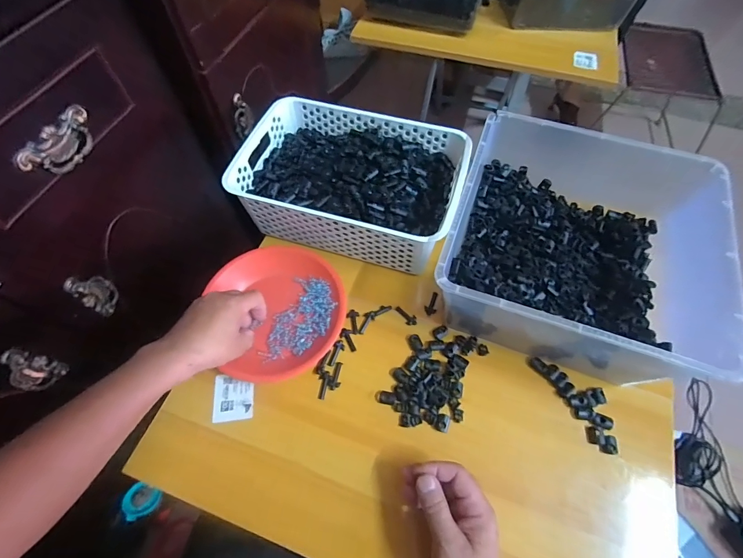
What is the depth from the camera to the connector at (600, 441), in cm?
43.0
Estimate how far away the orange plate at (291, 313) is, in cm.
50.9
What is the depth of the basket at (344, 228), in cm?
55.3
